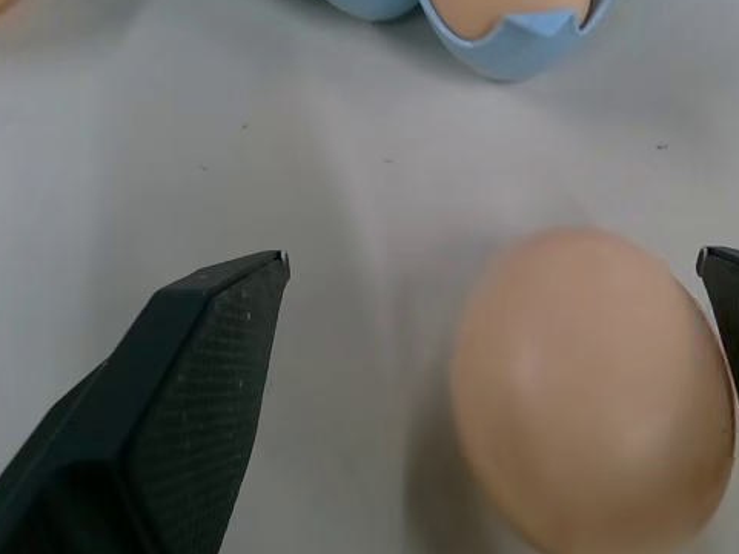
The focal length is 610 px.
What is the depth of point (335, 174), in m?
0.15
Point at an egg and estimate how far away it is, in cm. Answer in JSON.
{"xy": [590, 389], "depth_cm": 7.8}
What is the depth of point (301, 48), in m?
0.19
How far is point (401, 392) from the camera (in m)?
0.11
